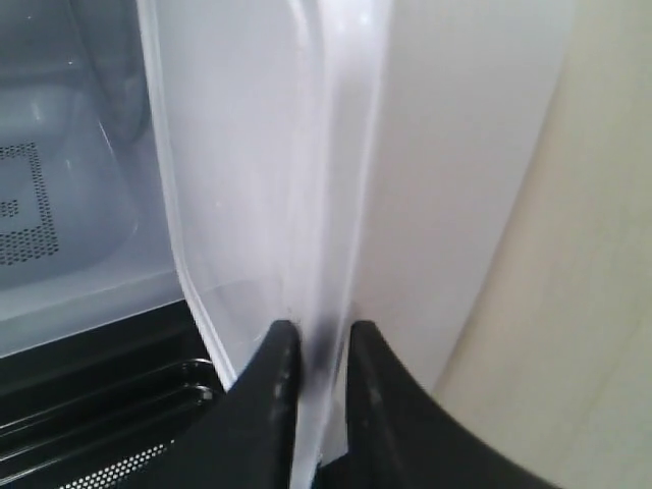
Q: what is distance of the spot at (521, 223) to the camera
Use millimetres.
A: 138 mm
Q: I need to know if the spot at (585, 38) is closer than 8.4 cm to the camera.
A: No
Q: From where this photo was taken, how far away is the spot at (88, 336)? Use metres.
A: 0.239 m
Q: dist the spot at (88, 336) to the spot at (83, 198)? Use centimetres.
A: 13.7 cm
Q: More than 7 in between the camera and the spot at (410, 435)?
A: No
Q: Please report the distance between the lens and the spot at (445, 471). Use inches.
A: 2.5 in
